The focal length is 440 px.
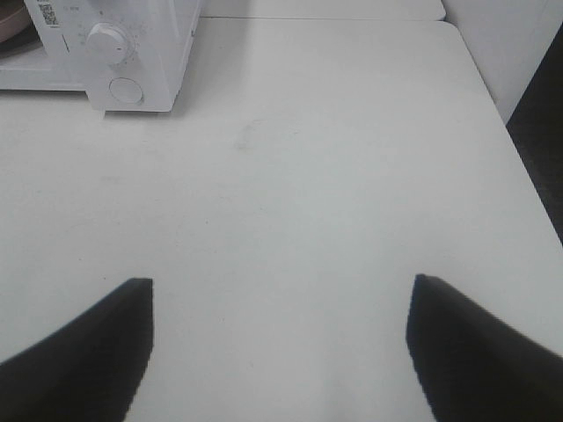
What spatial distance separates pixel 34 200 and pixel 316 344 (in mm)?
314

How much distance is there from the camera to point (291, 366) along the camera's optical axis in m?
0.343

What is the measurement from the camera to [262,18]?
683 millimetres

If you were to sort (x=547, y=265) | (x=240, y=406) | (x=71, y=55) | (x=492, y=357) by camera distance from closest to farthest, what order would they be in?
(x=492, y=357) < (x=240, y=406) < (x=547, y=265) < (x=71, y=55)

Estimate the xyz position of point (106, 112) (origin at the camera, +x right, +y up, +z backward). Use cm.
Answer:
(-21.2, 9.9, -53.6)

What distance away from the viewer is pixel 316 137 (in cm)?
51.2

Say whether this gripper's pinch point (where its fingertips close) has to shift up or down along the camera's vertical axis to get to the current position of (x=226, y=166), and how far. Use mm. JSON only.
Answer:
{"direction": "up", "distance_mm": 62}

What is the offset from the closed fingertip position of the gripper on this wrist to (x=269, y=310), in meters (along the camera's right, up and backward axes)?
(-0.010, -0.067, -0.252)

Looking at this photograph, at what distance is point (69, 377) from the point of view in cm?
7.4

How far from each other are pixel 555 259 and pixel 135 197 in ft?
1.338

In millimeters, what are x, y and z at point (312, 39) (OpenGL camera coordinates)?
(46, 229, -648)

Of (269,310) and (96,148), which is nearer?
(269,310)

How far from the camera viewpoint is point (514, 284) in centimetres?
39.2

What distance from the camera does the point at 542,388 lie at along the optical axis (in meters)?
0.068

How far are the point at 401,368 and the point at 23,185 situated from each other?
40.5 centimetres

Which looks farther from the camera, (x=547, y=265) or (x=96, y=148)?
(x=96, y=148)

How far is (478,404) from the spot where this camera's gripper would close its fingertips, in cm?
5.2

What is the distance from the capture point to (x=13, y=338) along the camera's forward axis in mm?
358

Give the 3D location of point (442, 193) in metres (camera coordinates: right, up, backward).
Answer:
(0.168, 0.001, -0.459)

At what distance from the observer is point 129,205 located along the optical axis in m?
0.445

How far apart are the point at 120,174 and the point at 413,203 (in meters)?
0.309

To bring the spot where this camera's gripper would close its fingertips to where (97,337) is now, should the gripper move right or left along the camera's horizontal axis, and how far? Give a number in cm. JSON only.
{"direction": "left", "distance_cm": 3.6}

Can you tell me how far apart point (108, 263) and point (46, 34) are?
0.777ft

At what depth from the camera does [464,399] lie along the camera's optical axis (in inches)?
3.61

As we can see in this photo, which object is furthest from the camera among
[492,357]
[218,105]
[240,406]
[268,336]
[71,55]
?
[218,105]

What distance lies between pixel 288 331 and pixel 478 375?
0.287m

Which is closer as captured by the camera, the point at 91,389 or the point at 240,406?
the point at 91,389
